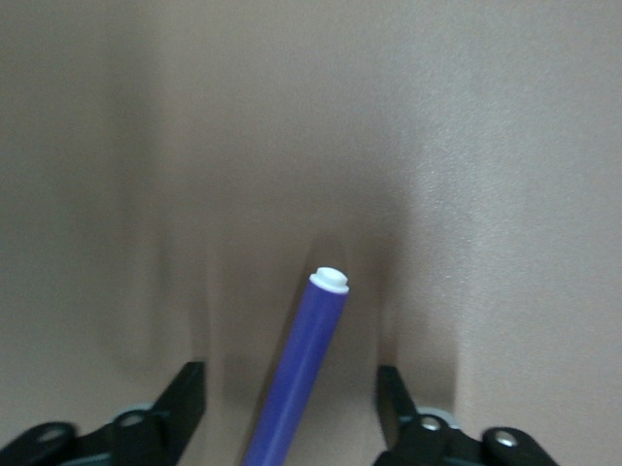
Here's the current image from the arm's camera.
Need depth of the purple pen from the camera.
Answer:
13.7 centimeters.
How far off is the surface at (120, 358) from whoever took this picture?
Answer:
15.5 centimeters.
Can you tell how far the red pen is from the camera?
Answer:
Not in frame.
